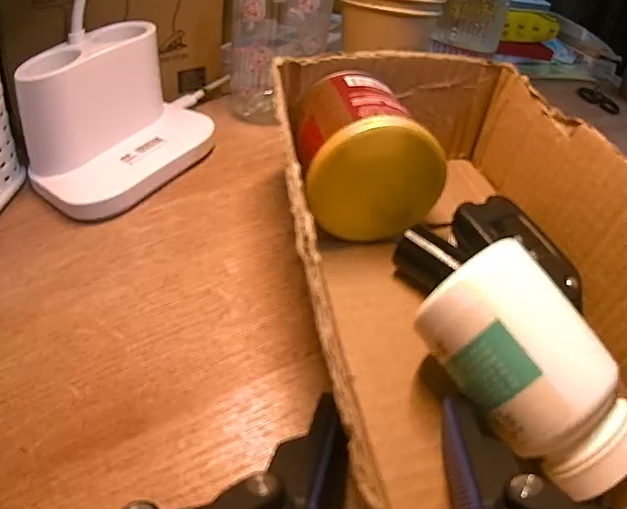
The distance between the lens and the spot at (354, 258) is 174 mm.
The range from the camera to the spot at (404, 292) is 162 mm.
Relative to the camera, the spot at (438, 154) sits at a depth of 152 mm.
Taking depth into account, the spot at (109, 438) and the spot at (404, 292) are 124 mm apart.
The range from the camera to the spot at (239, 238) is 183 mm.
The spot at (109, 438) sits 116 mm from the camera.
